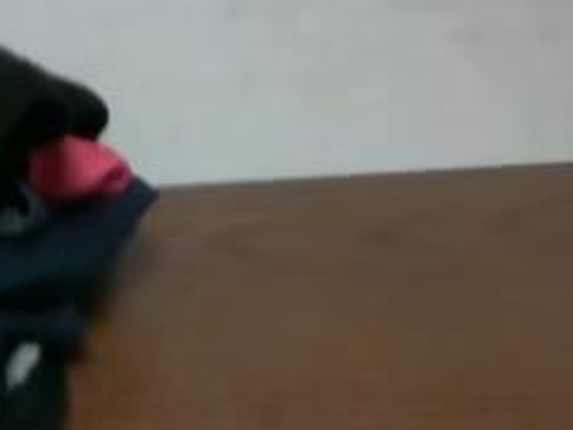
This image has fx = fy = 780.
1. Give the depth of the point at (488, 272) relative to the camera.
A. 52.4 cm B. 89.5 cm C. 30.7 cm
A
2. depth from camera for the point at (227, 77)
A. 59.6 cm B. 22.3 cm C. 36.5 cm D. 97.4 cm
A
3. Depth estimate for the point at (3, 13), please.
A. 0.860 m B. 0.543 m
B
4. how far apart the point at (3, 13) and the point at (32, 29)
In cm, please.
2.3 cm
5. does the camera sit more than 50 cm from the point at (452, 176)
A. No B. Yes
B
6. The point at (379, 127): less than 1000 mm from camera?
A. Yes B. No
A
